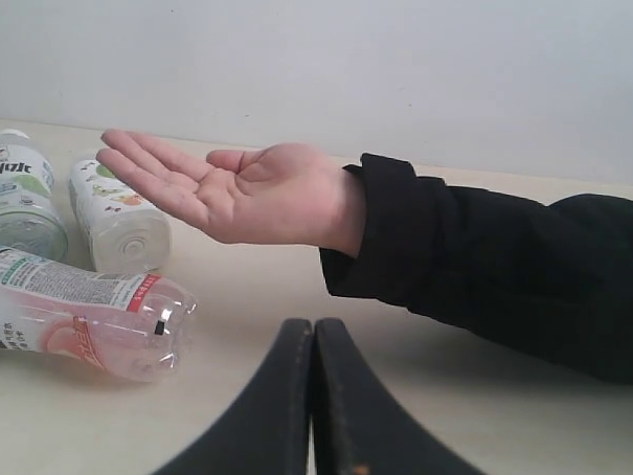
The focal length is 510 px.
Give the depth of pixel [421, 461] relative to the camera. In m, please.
About 0.067 m
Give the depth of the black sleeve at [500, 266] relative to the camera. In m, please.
About 0.287 m
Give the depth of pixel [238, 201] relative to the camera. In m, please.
About 0.282 m
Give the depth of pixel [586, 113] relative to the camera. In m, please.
About 0.601 m
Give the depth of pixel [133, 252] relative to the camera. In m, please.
About 0.391 m
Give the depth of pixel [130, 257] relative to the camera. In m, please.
About 0.391 m
